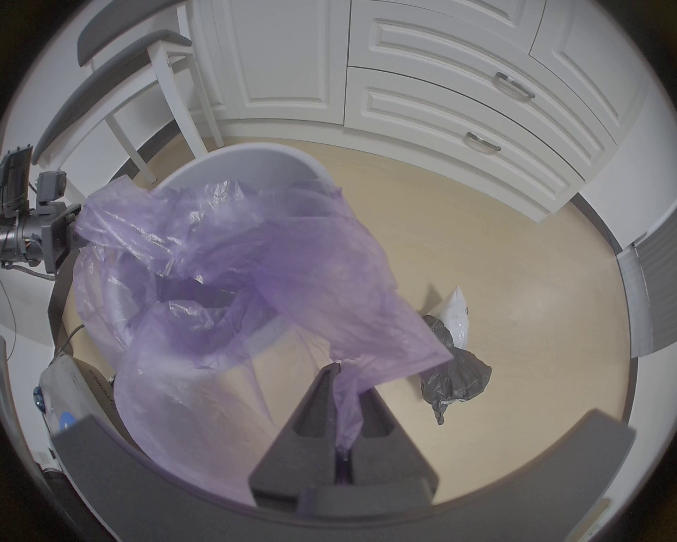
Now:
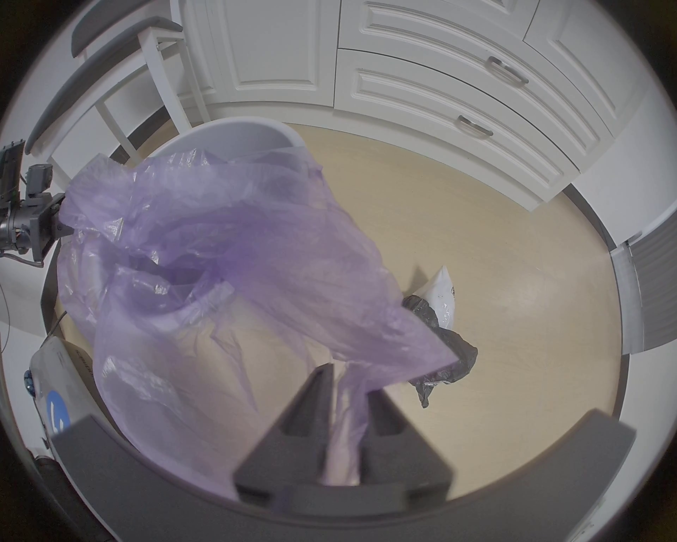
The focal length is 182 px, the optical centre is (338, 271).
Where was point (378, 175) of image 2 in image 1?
[390, 194]
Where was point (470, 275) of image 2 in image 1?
[482, 292]
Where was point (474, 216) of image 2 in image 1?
[484, 232]
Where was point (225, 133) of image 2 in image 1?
[245, 159]
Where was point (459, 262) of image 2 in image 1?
[471, 279]
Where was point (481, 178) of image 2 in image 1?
[489, 192]
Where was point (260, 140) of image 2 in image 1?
[282, 168]
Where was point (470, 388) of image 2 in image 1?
[482, 403]
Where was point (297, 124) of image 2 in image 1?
[307, 141]
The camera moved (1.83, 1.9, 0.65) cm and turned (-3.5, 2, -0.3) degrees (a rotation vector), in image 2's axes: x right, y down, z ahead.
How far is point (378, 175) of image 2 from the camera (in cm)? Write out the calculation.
Match in image 1: (390, 194)
Lens distortion: too large to triangulate
Estimated depth ≈ 45.1 cm
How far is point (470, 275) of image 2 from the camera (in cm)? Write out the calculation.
Match in image 1: (482, 292)
Lens distortion: too large to triangulate
Estimated depth ≈ 36.7 cm
